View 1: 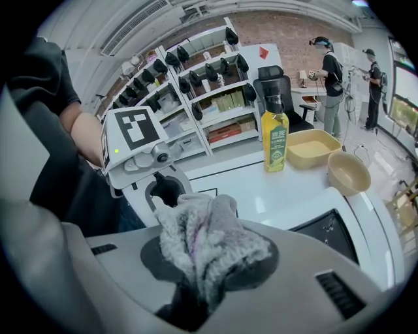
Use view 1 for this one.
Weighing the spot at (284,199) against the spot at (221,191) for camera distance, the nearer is the spot at (284,199).
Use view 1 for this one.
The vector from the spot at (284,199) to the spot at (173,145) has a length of 2119 mm.
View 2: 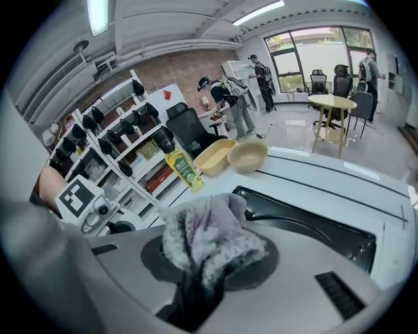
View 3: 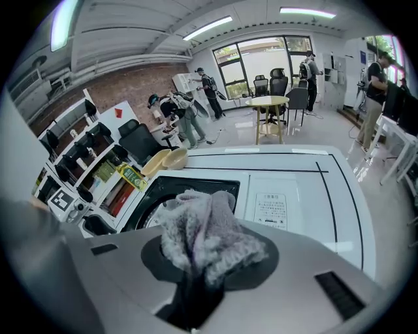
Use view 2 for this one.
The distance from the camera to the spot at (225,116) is 2103 mm.
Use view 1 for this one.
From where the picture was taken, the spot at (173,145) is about 1994 mm away.
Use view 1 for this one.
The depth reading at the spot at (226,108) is 1645 mm.
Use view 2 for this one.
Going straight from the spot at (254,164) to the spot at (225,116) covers 2222 mm.
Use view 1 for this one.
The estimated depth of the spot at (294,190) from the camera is 185 mm.
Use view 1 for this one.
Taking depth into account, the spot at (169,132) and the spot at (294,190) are 1947 mm apart.
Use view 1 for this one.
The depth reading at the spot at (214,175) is 325 mm.
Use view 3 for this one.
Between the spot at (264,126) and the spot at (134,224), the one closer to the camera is the spot at (134,224).
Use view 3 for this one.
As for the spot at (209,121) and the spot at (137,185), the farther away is the spot at (209,121).
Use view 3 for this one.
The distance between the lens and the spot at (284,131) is 1724 mm.
